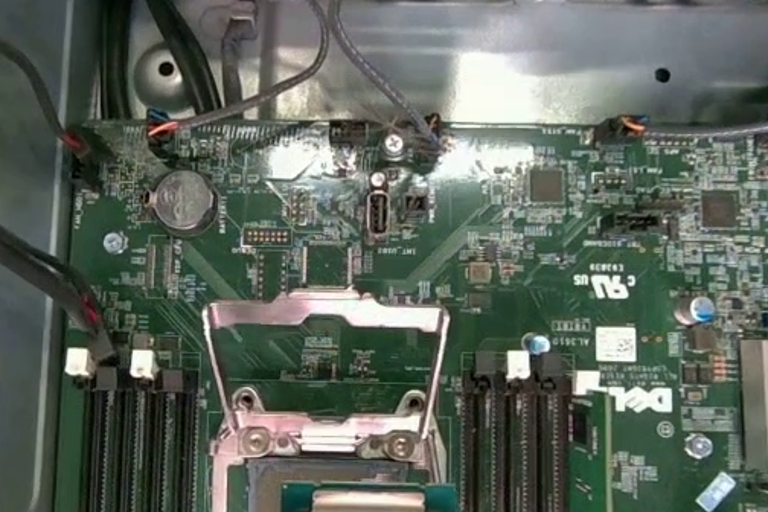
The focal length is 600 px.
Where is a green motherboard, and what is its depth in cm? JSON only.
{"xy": [627, 264], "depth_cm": 20.1}
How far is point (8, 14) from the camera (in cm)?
16.9
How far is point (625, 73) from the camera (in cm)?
22.2
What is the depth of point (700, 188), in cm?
20.3
